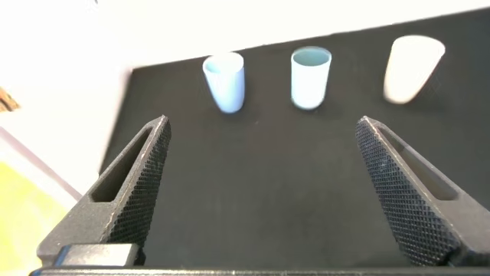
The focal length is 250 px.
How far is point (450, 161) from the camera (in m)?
0.379
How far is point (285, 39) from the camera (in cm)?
70.1
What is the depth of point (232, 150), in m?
0.454
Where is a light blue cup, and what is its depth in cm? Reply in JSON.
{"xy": [224, 81], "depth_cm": 45.0}
